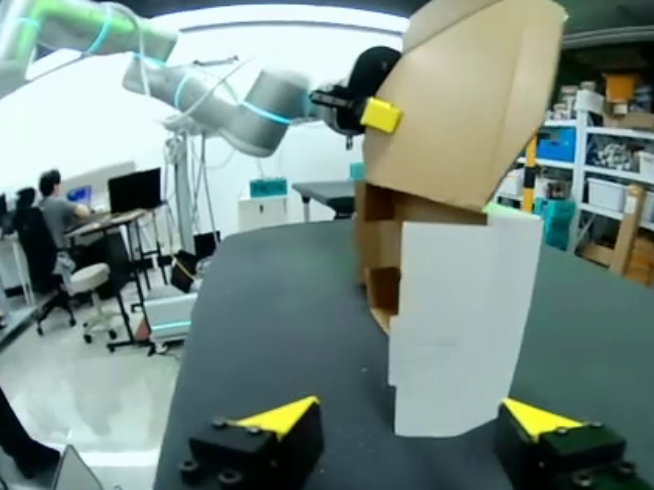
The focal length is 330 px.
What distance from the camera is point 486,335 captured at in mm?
153

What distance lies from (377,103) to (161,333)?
5.610 ft

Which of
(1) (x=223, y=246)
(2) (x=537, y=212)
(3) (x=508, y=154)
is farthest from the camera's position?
(2) (x=537, y=212)

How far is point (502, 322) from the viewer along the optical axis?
0.496ft

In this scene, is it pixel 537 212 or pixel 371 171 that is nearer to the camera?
pixel 371 171

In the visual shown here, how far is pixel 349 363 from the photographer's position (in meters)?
0.262

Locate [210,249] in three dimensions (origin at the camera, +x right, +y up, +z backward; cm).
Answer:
(-74.5, -1.5, -199.0)

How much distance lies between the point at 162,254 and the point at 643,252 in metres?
3.634

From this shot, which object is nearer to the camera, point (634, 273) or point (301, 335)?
point (301, 335)

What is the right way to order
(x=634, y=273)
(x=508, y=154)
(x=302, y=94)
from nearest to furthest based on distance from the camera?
(x=508, y=154), (x=302, y=94), (x=634, y=273)

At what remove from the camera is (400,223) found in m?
0.328

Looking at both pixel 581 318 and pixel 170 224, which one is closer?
pixel 581 318

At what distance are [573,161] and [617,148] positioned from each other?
45.5 centimetres

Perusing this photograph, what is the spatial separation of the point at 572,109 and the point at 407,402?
3.320 metres

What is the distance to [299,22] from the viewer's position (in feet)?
9.214

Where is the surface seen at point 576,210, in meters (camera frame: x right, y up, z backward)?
(2.133, 0.363, -2.222)

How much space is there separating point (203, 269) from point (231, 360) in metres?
1.672

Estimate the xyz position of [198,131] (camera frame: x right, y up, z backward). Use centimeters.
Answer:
(-72.7, 61.8, -161.8)

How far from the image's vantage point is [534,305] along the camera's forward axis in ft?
1.102

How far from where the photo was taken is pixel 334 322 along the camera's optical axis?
1.092ft

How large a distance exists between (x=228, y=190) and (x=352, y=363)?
9.896 ft

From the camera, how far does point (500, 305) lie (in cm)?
14.8

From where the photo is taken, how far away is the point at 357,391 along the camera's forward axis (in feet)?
0.736
